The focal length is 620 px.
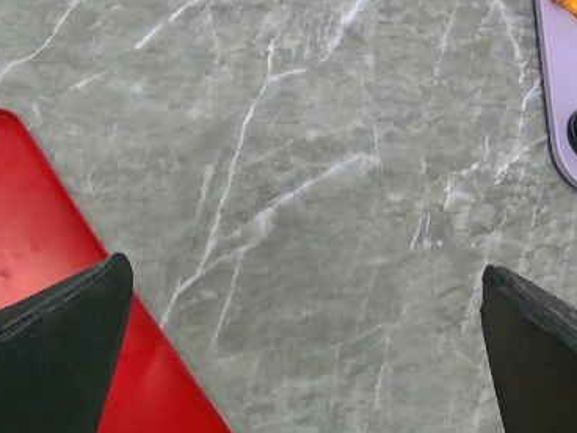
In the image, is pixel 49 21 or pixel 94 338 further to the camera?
pixel 49 21

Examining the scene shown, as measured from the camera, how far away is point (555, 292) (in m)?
0.423

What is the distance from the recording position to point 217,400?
0.342 metres

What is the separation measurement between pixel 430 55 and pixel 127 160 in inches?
9.01

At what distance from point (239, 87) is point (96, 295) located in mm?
276

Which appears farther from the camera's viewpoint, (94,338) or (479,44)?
(479,44)

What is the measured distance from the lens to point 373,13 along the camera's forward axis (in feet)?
1.427

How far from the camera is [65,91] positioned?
358mm

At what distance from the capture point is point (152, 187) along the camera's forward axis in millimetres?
360

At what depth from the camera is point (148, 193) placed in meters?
0.358

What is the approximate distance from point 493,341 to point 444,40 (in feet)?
1.167

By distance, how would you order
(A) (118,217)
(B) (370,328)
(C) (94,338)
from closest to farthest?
1. (C) (94,338)
2. (A) (118,217)
3. (B) (370,328)

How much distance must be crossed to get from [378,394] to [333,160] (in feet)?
0.486

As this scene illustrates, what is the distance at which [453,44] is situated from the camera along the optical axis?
450 mm

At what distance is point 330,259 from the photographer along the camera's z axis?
0.380 metres

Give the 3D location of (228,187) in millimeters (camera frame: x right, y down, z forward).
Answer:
(-36, -18, 372)

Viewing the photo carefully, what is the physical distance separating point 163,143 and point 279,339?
5.27 inches

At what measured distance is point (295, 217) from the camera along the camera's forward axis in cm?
38.0

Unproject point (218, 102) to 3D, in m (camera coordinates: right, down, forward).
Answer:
(-0.043, -0.071, 0.384)

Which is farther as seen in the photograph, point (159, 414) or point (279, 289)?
point (279, 289)

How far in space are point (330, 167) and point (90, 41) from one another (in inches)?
6.44

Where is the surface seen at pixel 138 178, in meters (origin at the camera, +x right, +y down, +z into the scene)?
(-0.086, -0.022, 0.358)

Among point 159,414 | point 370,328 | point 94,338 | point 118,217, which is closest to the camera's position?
point 94,338
